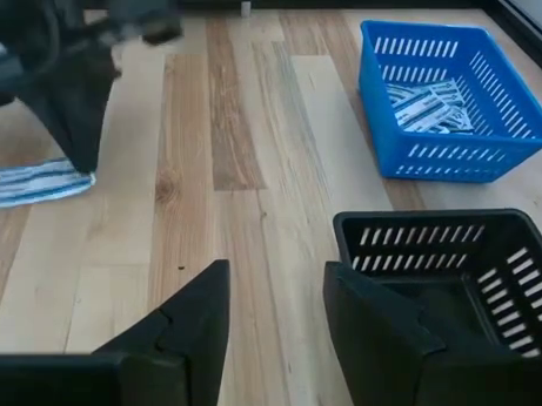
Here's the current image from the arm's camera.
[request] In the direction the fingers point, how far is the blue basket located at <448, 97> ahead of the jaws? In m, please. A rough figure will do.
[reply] 0.26 m
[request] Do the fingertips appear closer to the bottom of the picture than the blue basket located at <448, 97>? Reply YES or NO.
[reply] YES
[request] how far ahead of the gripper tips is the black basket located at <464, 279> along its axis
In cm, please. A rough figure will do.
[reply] 12 cm
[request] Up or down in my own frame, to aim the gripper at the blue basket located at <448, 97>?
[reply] Up
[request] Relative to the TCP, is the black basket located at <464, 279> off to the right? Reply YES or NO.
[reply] YES
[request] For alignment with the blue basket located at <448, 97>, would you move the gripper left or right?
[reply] Right
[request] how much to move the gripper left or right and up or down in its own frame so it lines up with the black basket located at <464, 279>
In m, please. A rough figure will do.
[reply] 0.13 m right and 0.07 m down
